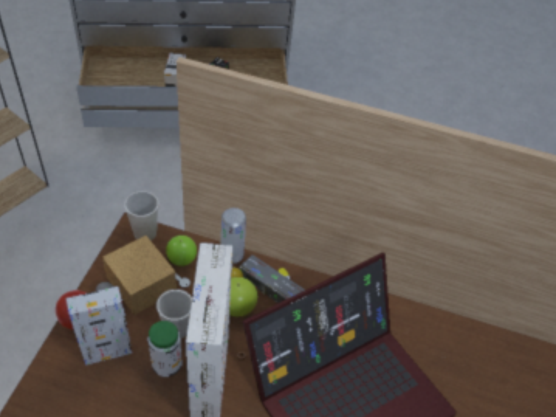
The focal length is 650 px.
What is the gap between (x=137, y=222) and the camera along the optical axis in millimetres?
1434

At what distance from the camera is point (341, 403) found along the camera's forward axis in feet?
4.104

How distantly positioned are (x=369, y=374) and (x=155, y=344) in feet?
1.433

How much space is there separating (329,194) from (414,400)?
699 mm

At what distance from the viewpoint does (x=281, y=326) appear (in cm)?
120.1

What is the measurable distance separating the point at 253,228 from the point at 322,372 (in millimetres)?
791

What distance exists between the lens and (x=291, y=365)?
1.248m

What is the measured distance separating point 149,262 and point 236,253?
19.7 cm

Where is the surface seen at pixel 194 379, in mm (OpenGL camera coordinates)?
(-141, -287, -1070)

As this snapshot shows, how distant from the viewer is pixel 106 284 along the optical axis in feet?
4.454

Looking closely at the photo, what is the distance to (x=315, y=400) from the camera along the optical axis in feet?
4.106

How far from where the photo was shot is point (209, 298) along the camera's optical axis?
103.8cm

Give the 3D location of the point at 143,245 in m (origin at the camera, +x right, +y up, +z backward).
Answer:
(-0.290, -0.081, -1.394)

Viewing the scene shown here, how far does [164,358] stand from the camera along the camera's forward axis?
1210 mm
